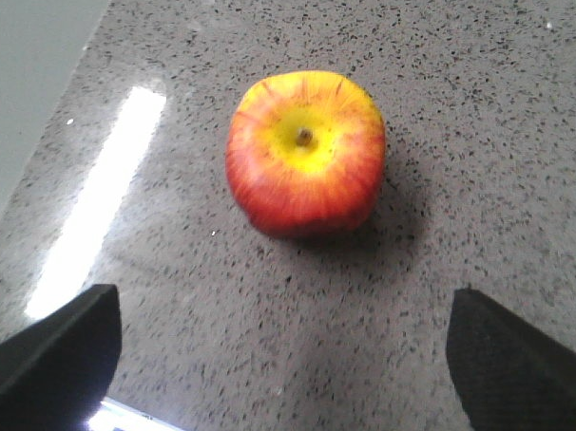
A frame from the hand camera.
Q1. Nearer to camera: the apple at (306, 152), or pixel (410, 51)?
A1. apple at (306, 152)

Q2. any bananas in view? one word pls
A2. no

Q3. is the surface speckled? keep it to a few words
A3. yes, it's speckled

Q4. Give me the depth of pixel (416, 220). Use inches. Number only.
A4. 8.6

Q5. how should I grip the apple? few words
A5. gently, around its sides

Q6. Give me the range from the camera to pixel (340, 291). Use inches. Number only.
A6. 8.6

